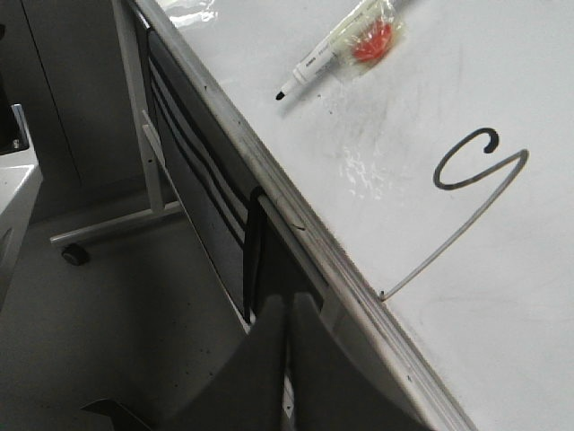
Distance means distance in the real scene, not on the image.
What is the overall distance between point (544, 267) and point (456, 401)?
7.8cm

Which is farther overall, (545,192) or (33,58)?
(33,58)

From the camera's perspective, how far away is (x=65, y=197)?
4.163 feet

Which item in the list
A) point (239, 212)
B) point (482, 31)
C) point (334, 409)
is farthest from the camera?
point (239, 212)

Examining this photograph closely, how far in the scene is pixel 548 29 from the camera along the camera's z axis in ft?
0.769

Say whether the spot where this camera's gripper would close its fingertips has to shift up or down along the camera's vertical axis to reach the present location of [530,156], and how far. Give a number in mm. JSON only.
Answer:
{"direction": "up", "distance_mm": 57}

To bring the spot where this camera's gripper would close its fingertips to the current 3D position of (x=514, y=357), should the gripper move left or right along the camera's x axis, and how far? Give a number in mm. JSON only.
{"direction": "right", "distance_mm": 105}

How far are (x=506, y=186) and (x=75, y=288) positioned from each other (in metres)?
1.214

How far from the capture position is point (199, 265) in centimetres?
126.8

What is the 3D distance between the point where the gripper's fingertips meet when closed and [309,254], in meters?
0.169

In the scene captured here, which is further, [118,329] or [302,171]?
[118,329]

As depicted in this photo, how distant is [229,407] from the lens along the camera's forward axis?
67mm

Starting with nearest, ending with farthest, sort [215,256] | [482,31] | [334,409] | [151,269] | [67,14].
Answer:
[334,409] → [482,31] → [215,256] → [67,14] → [151,269]

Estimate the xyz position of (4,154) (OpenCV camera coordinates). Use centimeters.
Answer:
(-29.0, -5.2, 44.9)

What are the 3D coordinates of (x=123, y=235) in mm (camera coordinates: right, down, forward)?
(-501, 88, 1320)

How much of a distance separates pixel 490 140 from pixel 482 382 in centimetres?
12.4

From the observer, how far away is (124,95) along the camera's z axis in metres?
1.090

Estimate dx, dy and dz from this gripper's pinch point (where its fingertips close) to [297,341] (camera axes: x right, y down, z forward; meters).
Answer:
(0.001, -0.003, -0.025)

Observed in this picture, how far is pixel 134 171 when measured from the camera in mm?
1292

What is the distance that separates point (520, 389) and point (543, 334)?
0.027m

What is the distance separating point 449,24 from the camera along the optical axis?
27.0 cm

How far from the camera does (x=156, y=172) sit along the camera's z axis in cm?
117.5

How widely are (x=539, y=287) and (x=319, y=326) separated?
160 millimetres

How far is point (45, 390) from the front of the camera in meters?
1.012

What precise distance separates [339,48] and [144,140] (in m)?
0.843

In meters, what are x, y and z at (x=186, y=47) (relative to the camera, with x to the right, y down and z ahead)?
(-0.101, -0.154, 0.429)

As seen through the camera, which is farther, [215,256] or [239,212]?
[215,256]
